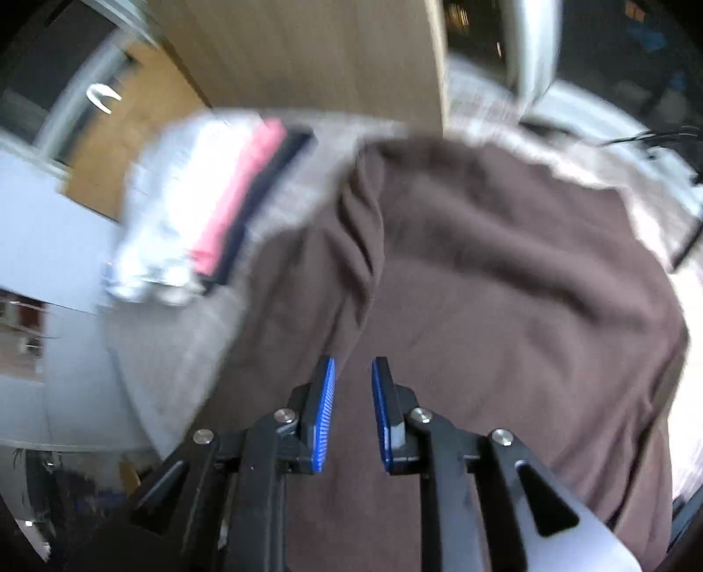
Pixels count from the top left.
pixel [427, 228] camera range:
22.3 cm.
pixel [400, 71] camera range:
21.7 cm.
viewer distance to pixel [462, 177]:
21.7 cm.
depth reading for pixel [447, 213]:
21.7 cm.
